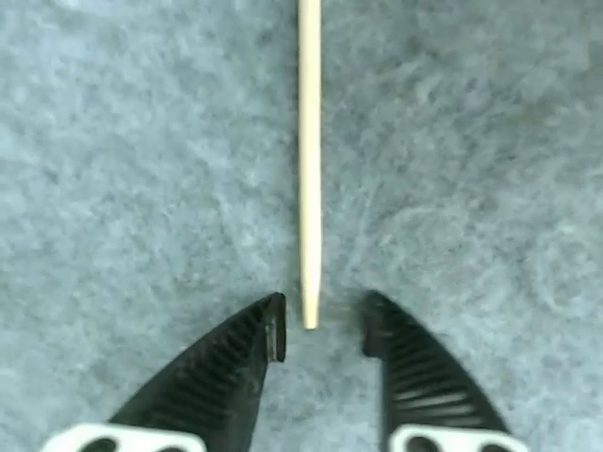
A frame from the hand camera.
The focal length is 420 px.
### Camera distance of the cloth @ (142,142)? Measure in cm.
11.6cm

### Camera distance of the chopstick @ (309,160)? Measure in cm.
11.5cm

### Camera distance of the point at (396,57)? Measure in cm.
11.3cm

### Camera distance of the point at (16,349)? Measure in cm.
12.6cm

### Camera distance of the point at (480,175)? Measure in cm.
11.7cm

